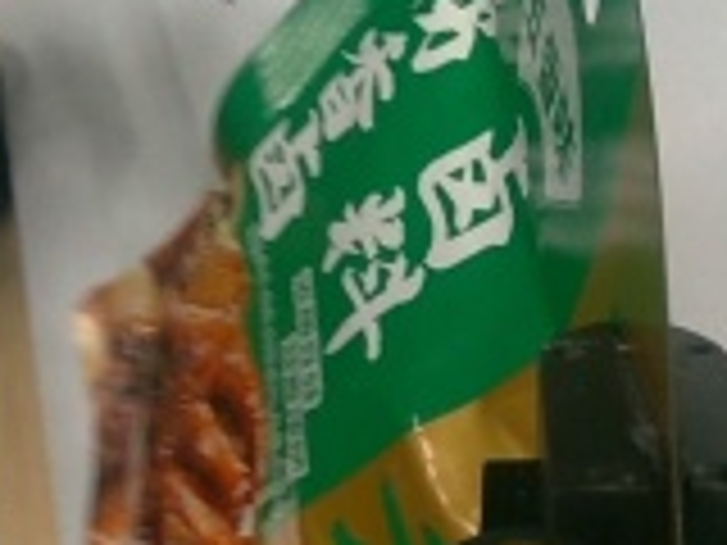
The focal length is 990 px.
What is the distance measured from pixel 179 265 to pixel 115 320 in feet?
0.08

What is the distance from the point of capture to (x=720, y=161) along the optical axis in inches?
9.92

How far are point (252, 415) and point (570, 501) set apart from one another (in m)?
0.17

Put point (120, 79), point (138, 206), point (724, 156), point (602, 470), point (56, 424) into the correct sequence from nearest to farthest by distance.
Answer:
point (602, 470) < point (724, 156) < point (56, 424) < point (138, 206) < point (120, 79)

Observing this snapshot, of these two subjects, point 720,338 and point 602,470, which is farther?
point 720,338

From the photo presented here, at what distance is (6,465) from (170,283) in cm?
6.7

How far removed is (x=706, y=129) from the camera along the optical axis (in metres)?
0.26

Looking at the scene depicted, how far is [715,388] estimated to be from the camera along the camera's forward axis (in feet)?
0.32

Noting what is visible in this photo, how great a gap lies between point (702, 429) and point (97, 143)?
0.932ft

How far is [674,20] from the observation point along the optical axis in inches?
11.03

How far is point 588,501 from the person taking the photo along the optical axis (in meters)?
0.08

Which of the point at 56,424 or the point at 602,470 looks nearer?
the point at 602,470

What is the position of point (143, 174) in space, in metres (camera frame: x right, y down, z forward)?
(-0.066, -0.030, 0.326)

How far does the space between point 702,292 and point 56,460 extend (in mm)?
178

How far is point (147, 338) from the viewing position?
279 mm

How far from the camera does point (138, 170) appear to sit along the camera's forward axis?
32.8 cm

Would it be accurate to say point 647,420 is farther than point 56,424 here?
No

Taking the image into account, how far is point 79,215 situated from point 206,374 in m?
0.09

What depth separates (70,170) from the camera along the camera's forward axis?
339mm

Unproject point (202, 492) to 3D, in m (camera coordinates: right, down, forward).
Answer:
(-0.038, 0.053, 0.244)

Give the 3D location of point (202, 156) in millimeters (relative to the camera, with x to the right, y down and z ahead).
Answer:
(-48, -35, 321)

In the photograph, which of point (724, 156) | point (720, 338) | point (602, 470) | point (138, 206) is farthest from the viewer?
point (138, 206)

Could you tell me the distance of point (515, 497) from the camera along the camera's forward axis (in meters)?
0.09
